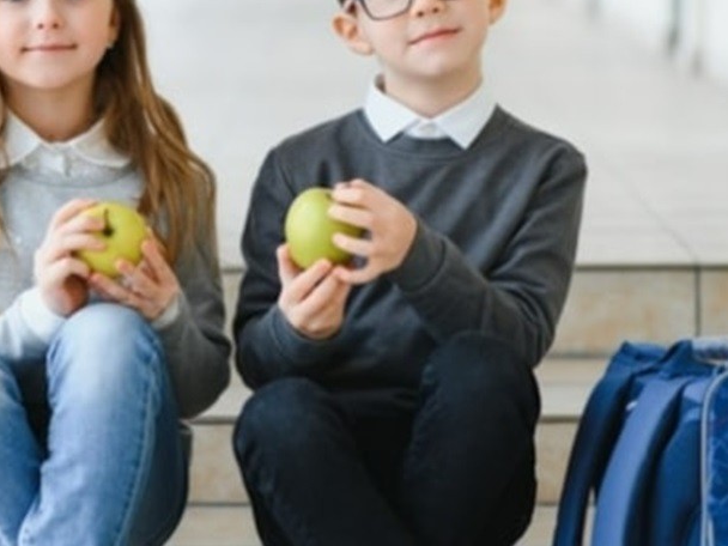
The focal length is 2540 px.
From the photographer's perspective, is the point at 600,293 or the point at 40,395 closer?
the point at 40,395

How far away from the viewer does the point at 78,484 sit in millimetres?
2859

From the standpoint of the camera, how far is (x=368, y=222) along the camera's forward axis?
2.75 m

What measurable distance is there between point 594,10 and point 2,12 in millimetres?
11027

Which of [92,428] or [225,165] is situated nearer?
[92,428]

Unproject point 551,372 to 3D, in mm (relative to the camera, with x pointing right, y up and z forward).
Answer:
(296, -158, 4036)

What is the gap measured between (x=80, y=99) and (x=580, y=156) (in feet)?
2.04

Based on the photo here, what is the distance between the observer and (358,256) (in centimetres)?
284

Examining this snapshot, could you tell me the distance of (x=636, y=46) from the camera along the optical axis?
436 inches

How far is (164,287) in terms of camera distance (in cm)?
295

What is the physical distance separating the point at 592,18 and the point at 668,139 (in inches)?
264

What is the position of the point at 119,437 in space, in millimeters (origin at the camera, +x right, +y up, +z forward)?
(-277, -186, 2874)

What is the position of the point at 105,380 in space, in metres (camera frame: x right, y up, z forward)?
(-0.29, -0.12, 2.87)

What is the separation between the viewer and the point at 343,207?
2.75 metres

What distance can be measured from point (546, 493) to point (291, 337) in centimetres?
89

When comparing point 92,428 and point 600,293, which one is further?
point 600,293

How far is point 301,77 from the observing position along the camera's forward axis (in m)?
8.73

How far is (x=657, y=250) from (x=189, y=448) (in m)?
1.43

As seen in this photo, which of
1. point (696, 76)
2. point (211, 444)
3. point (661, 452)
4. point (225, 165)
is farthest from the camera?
point (696, 76)

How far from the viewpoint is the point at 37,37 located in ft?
9.97

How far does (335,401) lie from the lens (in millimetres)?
2975

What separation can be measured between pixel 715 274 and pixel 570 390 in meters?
0.45

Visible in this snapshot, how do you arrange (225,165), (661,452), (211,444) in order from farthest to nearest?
(225,165)
(211,444)
(661,452)
